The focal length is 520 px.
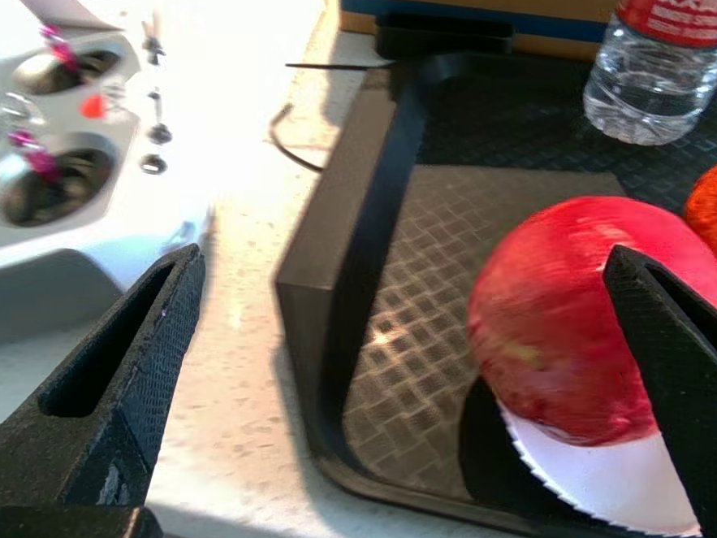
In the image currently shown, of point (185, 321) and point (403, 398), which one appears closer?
point (185, 321)

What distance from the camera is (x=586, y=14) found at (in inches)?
13.92

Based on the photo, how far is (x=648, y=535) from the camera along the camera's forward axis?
163 millimetres

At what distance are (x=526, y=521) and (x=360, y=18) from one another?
1.200 feet

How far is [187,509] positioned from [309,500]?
4.2 centimetres

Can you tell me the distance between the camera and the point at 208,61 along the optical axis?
38.4 centimetres

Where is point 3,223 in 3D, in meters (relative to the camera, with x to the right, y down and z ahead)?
(-0.135, -0.017, 0.200)

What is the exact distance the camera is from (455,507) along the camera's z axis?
16.6 centimetres

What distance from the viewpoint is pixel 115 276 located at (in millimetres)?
200

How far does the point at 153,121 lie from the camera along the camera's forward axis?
228 millimetres

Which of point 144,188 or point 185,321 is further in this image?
point 144,188

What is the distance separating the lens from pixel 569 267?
15.0 cm

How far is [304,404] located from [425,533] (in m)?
0.059

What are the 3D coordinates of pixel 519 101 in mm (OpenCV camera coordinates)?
(103, -108, 339)

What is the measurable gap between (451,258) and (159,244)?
130 mm

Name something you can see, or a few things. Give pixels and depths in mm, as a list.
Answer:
- counter [232, 437]: 198 mm
- black tray [338, 249]: 220 mm
- white paper plate [598, 478]: 176 mm
- red apple [548, 324]: 151 mm

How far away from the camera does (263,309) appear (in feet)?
0.783

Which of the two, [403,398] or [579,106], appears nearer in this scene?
[403,398]
